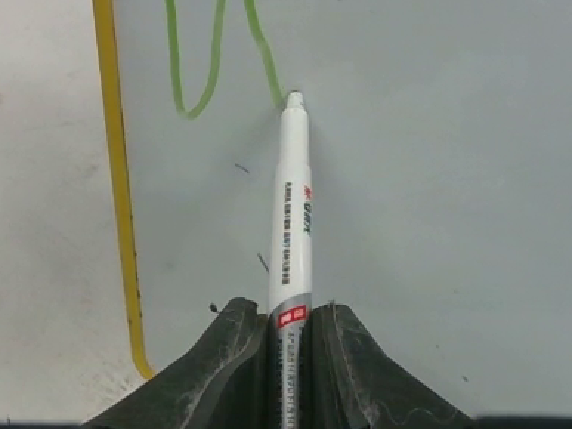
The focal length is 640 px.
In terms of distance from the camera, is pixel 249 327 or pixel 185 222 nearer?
pixel 249 327

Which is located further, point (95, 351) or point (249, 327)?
point (95, 351)

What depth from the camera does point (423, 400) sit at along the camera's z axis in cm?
8.5

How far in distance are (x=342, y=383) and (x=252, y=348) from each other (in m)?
0.023

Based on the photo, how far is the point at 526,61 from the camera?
174mm

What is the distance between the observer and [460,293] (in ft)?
0.732

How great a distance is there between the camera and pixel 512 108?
183 millimetres

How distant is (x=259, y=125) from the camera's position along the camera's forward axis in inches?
7.80

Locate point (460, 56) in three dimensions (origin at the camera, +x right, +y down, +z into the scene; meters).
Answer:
(0.048, -0.043, 0.177)

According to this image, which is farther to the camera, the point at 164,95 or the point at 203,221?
the point at 203,221

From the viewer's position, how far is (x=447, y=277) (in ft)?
0.720

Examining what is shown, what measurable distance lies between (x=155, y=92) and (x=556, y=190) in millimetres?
126

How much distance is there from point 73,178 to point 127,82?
0.560 feet

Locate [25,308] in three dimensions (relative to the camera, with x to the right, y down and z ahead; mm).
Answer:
(-128, 46, 316)

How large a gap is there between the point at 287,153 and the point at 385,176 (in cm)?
4.2

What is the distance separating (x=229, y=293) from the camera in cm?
23.9

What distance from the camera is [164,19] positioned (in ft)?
0.604

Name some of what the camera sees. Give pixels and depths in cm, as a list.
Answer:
- short green zigzag stroke (213, 22): 18.2 cm
- white marker (290, 206): 15.9 cm
- board (568, 148): 18.6 cm
